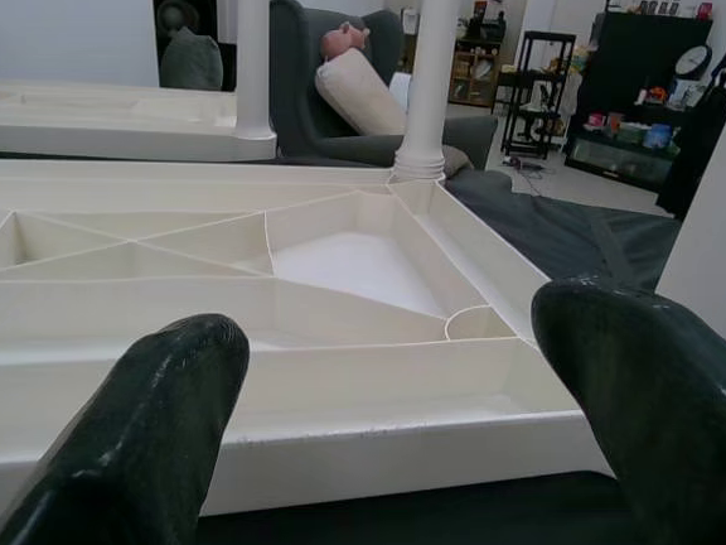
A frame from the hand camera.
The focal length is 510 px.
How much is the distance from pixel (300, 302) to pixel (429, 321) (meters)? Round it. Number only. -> 0.06
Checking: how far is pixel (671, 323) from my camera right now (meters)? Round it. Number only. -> 0.07
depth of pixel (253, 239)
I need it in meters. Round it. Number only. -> 0.32
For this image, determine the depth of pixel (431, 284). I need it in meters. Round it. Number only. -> 0.31
